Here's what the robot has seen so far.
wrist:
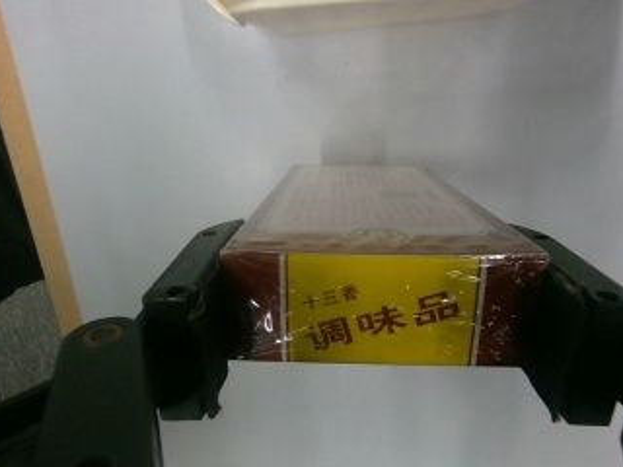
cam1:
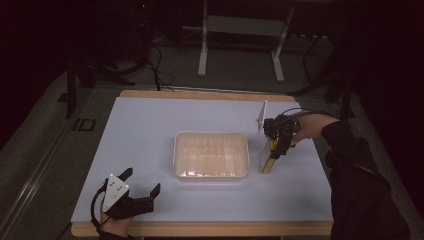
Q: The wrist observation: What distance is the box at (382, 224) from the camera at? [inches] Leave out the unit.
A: 3.3
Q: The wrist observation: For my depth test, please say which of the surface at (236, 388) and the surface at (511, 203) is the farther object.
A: surface at (236, 388)
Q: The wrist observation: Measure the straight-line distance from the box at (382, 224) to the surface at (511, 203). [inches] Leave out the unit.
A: 6.5
